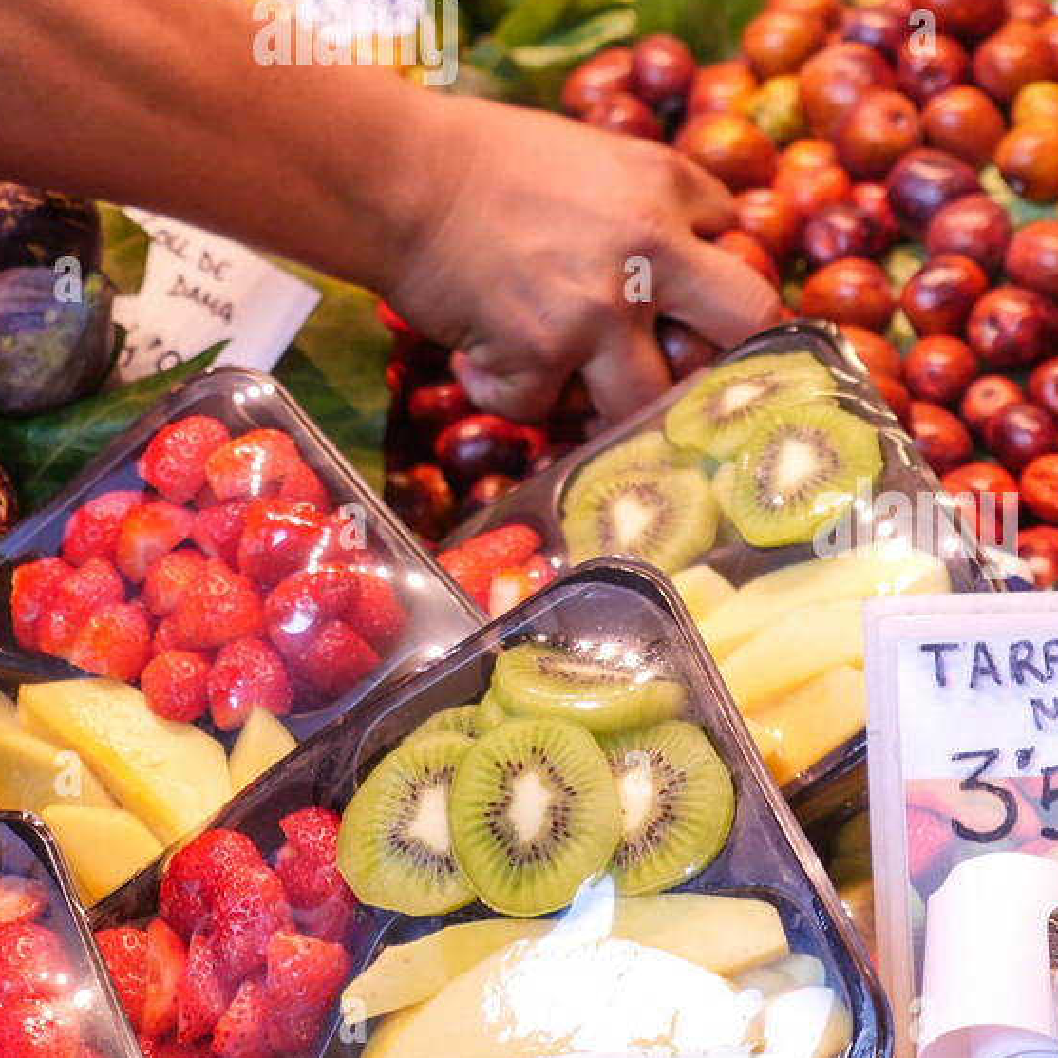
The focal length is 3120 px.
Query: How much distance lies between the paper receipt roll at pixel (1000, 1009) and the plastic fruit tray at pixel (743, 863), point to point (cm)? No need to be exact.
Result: 7
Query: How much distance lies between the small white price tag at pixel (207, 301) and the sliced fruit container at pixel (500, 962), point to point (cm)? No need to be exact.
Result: 38
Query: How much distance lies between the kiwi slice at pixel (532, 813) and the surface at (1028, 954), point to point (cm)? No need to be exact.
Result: 12
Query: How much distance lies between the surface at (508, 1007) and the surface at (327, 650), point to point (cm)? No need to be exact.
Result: 14
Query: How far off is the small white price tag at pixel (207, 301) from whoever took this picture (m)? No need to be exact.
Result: 1.08
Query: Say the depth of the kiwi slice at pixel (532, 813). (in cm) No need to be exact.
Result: 74
